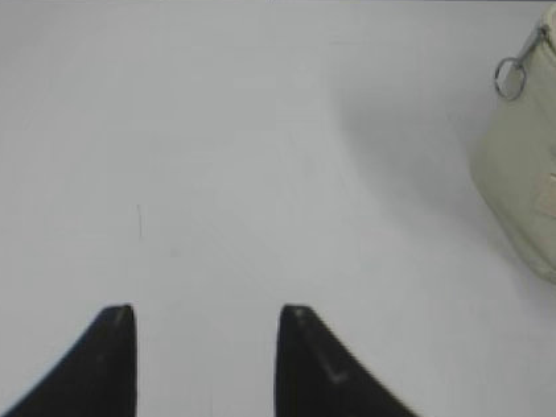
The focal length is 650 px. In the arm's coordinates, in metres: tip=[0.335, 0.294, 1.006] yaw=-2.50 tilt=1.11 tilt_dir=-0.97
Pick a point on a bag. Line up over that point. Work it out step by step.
Bag: pixel (555, 180)
Where the gripper would land: below the image
Offset right in the image ~ 0.204 m
Offset up in the image ~ 0.183 m
Image right, in the arm's axes = (cos(yaw), sin(yaw)) = (cos(-2.50), sin(-2.50)) = (-0.801, -0.598)
Image up, in the arm's axes = (-sin(yaw), cos(yaw)) = (0.598, -0.801)
Move = offset right * image right + offset up * image up = 0.204 * (-0.801, -0.598) + 0.183 * (0.598, -0.801) = (-0.054, -0.269) m
Target = tip + move = (0.335, 0.294) + (-0.054, -0.269) = (0.281, 0.025) m
Length of the move = sqrt((-0.054)**2 + (-0.269)**2) = 0.274 m
Lined up before moving (within 0.02 m)? 0.274 >= 0.02, so no
